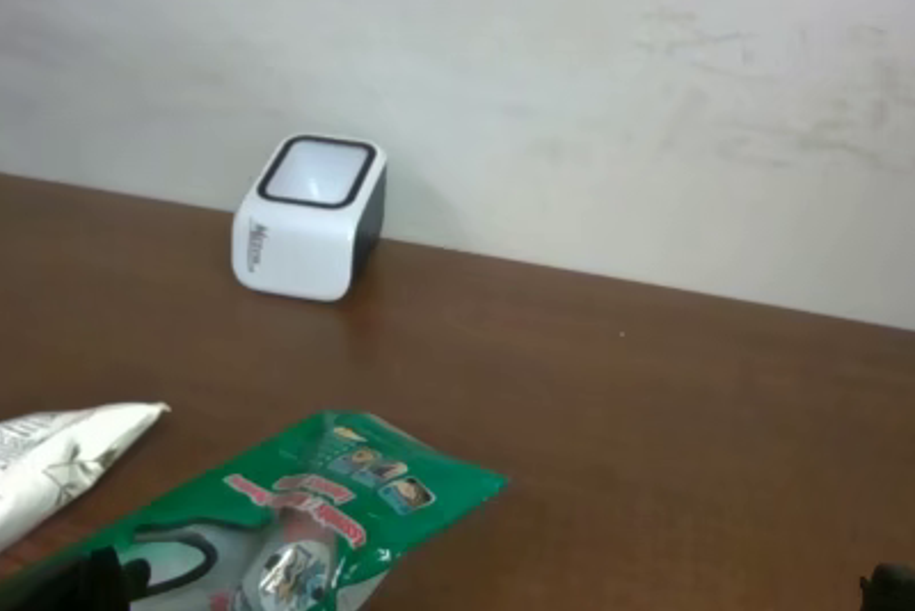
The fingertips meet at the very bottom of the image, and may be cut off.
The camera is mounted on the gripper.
In the photo, the green packet is found to the left of the gripper.
By my estimate, the green packet is 29.0 cm from the camera.
